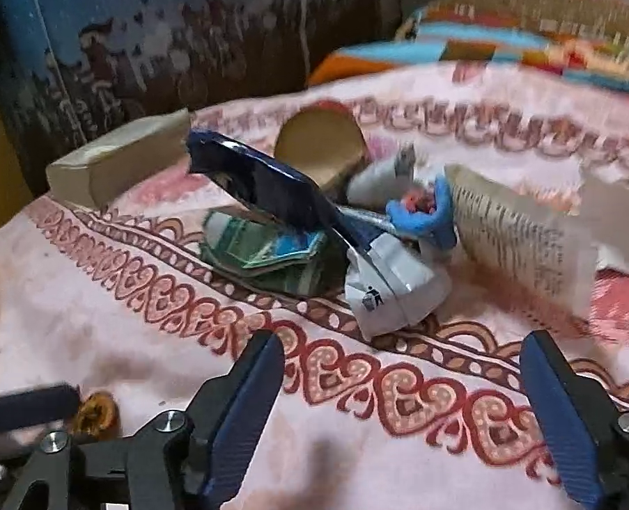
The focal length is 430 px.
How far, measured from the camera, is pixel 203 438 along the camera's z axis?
0.078 meters

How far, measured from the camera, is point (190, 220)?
0.239m

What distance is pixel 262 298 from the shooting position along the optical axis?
0.184 m

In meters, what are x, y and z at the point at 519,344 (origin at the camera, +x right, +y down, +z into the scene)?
(0.073, 0.034, 0.141)

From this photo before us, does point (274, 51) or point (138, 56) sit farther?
point (274, 51)

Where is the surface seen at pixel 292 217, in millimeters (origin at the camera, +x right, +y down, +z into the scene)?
(-10, -16, 185)

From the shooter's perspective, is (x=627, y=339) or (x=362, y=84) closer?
(x=627, y=339)

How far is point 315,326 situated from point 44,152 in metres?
0.842

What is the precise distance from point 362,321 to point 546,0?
1.497 meters

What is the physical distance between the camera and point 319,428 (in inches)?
5.28

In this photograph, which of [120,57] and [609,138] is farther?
[120,57]

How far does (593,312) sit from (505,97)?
0.556 feet

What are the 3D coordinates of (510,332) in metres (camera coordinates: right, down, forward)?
(0.072, 0.030, 0.147)

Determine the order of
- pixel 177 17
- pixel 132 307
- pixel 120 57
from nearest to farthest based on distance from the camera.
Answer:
pixel 132 307
pixel 120 57
pixel 177 17

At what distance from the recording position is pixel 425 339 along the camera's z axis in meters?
0.153

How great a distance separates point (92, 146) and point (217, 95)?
2.373ft

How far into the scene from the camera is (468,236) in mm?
156

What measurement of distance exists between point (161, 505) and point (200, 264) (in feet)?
0.518

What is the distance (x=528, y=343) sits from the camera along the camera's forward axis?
0.103 metres

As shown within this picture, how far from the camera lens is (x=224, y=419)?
84mm

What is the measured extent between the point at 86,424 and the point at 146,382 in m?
0.037

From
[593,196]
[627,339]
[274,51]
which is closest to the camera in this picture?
[627,339]

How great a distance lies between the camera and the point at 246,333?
0.168 meters
